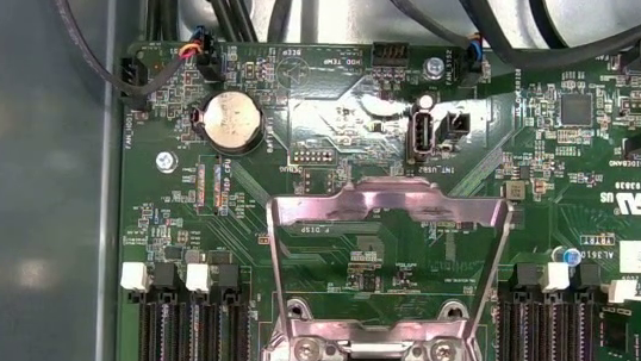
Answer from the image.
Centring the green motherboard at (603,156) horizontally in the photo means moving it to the left.
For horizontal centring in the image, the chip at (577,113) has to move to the left.
